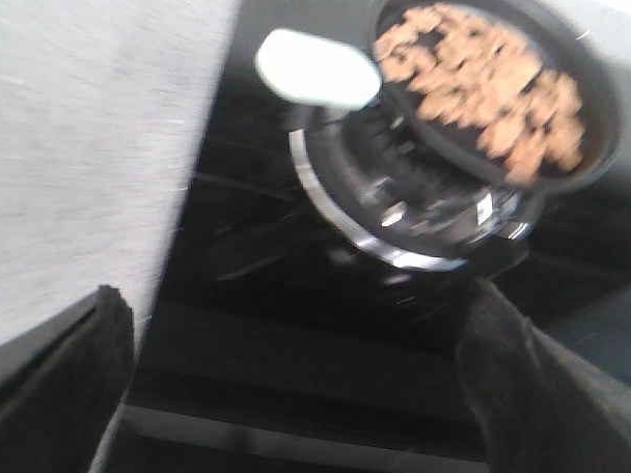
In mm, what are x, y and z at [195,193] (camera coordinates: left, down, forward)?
(71, -26, 302)

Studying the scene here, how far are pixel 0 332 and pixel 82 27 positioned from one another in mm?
206

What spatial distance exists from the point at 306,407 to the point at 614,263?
0.25 m

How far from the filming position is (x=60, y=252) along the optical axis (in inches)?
10.52

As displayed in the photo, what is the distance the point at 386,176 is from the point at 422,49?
0.09 meters

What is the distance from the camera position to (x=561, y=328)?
13.25 inches

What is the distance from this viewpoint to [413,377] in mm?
292

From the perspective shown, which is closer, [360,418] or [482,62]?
[360,418]

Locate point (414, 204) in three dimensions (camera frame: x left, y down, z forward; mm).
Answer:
(-62, -20, 318)

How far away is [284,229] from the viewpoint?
1.010ft

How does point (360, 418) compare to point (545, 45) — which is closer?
point (360, 418)

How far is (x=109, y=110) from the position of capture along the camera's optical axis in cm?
31.2

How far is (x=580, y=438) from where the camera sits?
2.81 inches

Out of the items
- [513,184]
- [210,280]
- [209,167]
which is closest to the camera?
[513,184]

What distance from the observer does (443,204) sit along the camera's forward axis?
1.038 feet

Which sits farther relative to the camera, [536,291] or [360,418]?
[536,291]

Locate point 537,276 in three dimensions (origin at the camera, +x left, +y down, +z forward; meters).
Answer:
(-0.150, 0.027, 0.349)

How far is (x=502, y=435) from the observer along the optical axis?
0.09 m

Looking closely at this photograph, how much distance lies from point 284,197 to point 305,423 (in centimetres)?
13.2

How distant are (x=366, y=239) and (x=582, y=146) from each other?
0.468 feet

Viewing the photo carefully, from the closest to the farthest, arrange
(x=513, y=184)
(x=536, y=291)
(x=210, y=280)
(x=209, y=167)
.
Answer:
(x=513, y=184) < (x=210, y=280) < (x=209, y=167) < (x=536, y=291)

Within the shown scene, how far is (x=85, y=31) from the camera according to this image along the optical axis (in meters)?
0.33
